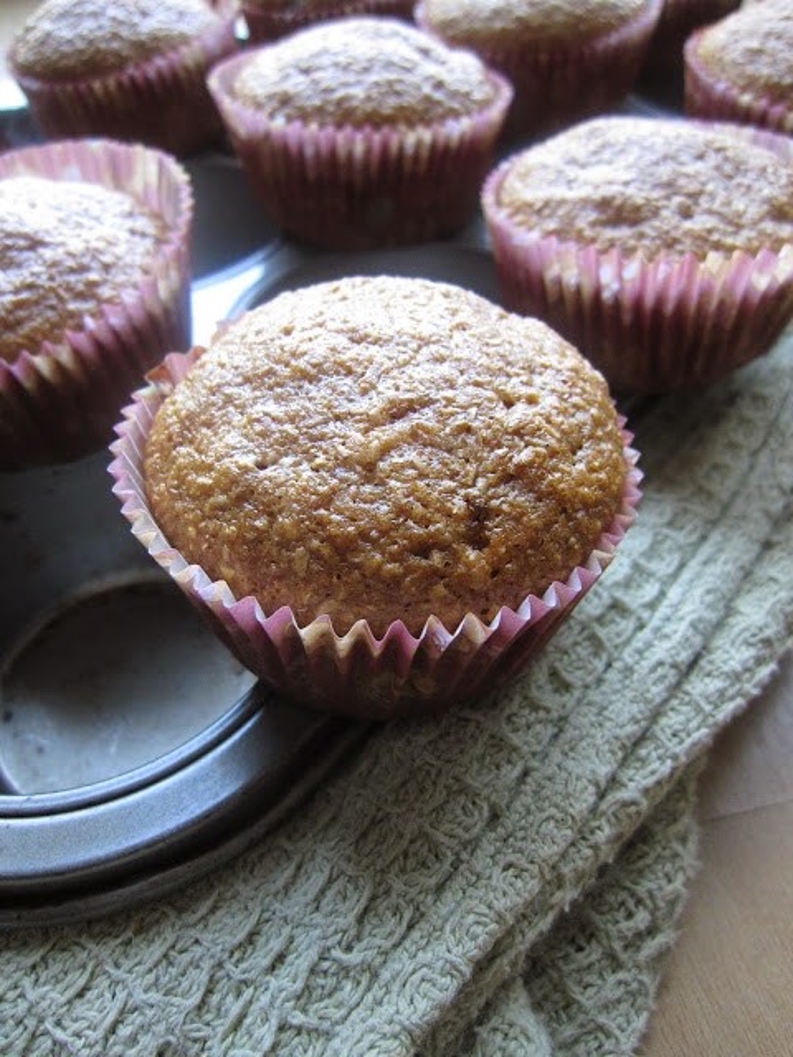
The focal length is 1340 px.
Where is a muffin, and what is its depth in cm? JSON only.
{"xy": [379, 489], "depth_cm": 17.5}
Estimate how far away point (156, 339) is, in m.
0.229
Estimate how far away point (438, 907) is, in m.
0.176
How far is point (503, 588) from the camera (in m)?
0.174
